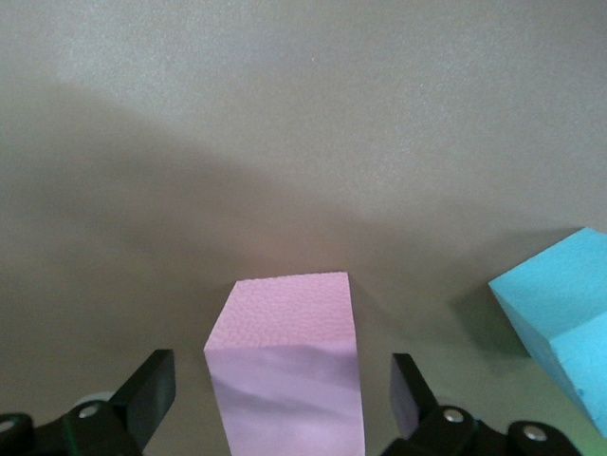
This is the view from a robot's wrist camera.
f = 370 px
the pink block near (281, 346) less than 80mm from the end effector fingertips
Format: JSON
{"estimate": true}
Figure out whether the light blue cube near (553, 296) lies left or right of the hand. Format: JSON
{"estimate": "right"}
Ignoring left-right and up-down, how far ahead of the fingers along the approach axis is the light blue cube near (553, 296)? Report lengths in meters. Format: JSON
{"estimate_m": 0.007}
